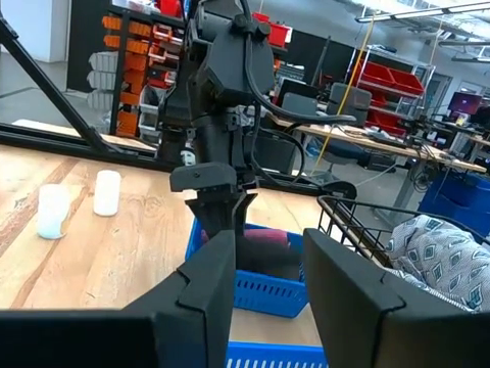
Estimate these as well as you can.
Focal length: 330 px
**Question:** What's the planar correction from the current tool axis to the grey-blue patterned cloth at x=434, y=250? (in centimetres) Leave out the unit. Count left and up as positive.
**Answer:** [-21.6, -14.8]

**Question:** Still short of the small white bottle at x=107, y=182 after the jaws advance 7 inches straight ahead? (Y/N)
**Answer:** Y

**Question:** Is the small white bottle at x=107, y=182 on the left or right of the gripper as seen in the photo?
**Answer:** left

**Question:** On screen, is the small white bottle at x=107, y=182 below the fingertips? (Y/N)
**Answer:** N

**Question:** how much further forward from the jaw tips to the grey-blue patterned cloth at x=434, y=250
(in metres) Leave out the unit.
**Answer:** 0.233

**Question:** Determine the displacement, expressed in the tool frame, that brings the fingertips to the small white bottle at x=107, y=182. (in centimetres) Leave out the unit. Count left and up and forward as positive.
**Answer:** [20.0, -10.7, 35.1]

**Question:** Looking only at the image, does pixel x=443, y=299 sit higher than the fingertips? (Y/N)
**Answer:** N

